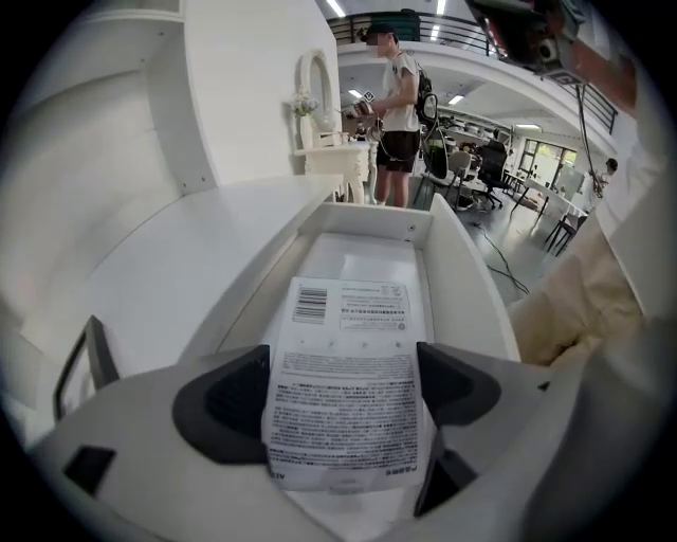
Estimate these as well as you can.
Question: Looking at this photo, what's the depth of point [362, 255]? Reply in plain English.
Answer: The camera's distance to point [362, 255] comes out to 28.0 cm.

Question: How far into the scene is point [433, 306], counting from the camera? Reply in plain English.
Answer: The depth of point [433, 306] is 21.0 cm.

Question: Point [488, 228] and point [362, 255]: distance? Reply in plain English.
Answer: Point [488, 228] and point [362, 255] sit about 232.5 cm from each other.

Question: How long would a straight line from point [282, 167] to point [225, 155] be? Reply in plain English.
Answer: The direct distance between point [282, 167] and point [225, 155] works out to 43.0 cm.

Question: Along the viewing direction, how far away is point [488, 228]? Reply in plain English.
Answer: In this image, the depth of point [488, 228] is roughly 160.1 cm.

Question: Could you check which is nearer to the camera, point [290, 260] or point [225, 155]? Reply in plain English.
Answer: Between point [290, 260] and point [225, 155], the lens is nearest to point [290, 260].

